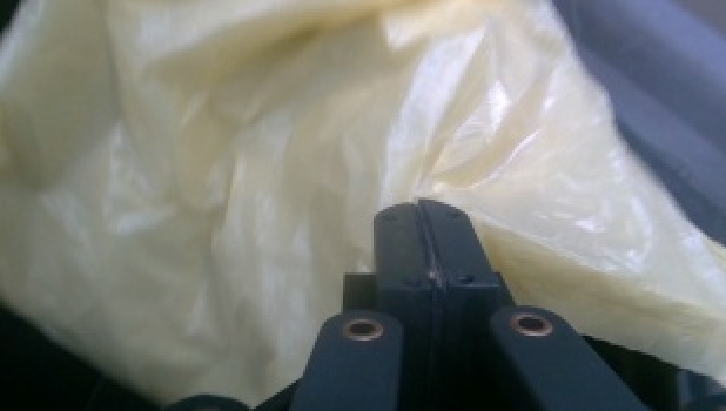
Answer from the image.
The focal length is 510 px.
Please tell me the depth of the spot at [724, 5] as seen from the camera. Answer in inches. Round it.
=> 48 in
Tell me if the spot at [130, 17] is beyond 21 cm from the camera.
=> no
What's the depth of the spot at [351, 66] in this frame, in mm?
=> 167 mm
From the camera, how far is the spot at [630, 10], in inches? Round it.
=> 72 in
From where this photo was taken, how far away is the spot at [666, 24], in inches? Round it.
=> 72 in
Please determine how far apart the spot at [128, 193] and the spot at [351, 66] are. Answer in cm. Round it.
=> 9 cm
